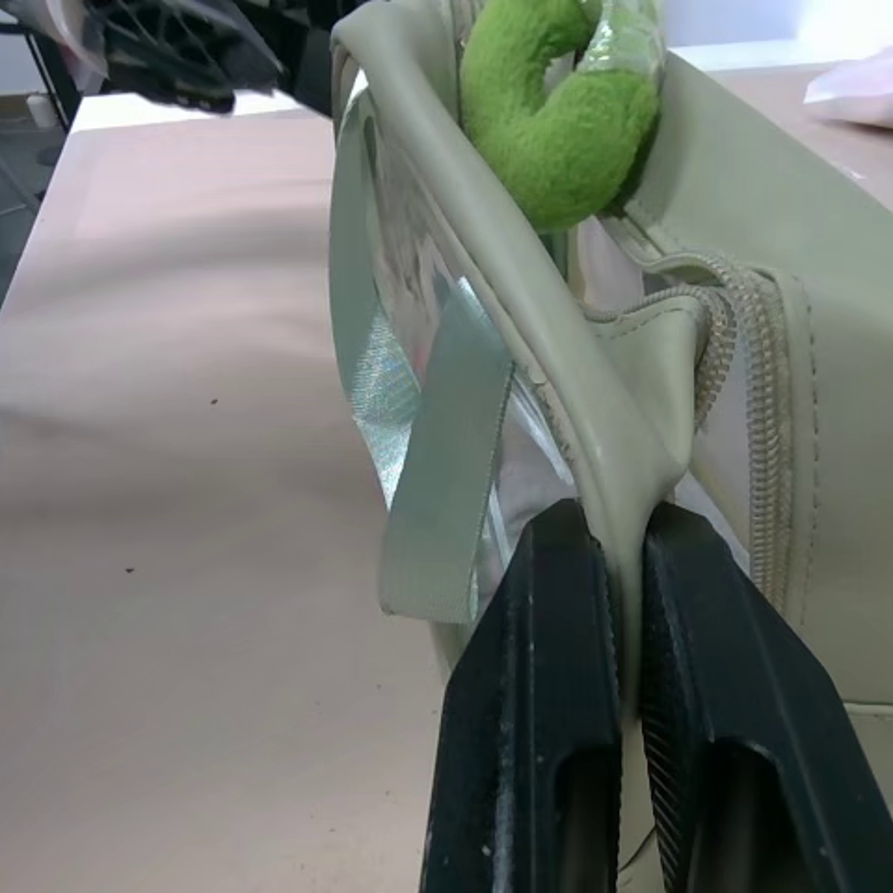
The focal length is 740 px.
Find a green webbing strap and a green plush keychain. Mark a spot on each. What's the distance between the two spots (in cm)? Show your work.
Green webbing strap: at (430, 438), depth ≈ 12.8 cm
Green plush keychain: at (564, 147), depth ≈ 11.8 cm
Difference in the image plane ≈ 5.2 cm
Depth difference = 12.8 - 11.8 = 1.0 cm
Distance = √(difference in the image plane² + depth difference²) = √(5.2² + 1.0²) = 5.3 cm
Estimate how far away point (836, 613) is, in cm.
11.2
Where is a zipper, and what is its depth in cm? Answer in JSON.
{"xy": [741, 298], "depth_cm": 9.5}
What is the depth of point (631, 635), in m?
0.077
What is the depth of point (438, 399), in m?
0.123
